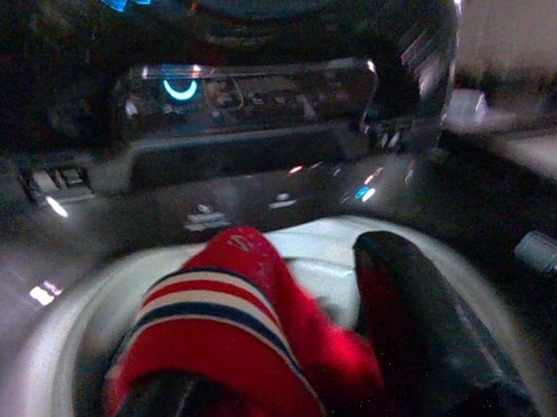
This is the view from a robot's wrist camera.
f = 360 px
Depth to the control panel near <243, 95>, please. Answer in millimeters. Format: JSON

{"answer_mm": 349}

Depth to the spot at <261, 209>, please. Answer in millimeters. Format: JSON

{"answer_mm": 420}

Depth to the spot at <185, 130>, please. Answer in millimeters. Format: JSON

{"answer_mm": 345}

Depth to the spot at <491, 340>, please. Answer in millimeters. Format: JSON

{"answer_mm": 59}

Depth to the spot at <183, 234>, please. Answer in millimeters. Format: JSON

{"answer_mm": 396}

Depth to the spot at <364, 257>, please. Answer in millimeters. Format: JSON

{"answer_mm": 89}

